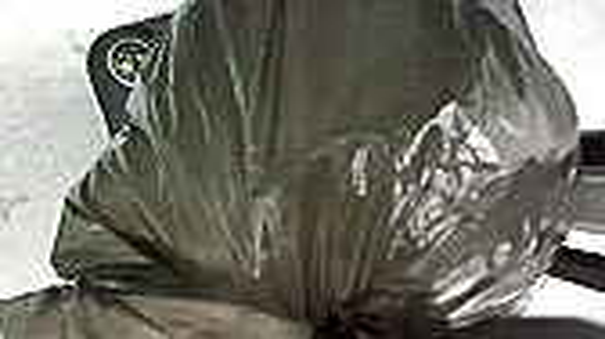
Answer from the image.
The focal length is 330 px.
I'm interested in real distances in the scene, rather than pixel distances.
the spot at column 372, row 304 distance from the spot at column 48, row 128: 29.1 inches
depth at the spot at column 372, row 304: 5.3 inches
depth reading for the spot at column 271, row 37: 5.5 inches
